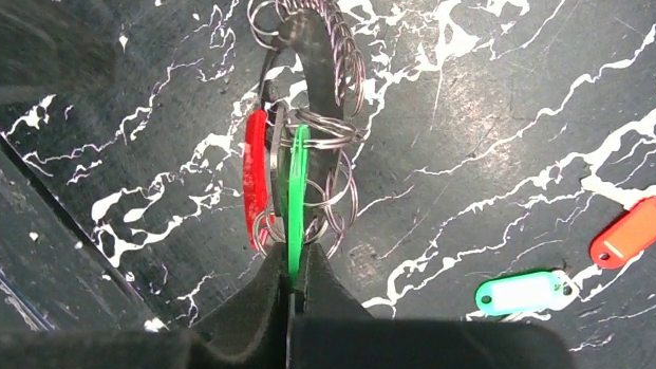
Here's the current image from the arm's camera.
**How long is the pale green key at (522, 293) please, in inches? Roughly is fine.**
It's 2 in long.

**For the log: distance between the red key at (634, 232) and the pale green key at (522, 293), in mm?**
Around 68 mm.

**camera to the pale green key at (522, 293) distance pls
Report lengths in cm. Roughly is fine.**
Maybe 26 cm.

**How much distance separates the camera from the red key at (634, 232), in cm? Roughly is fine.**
Maybe 25 cm.

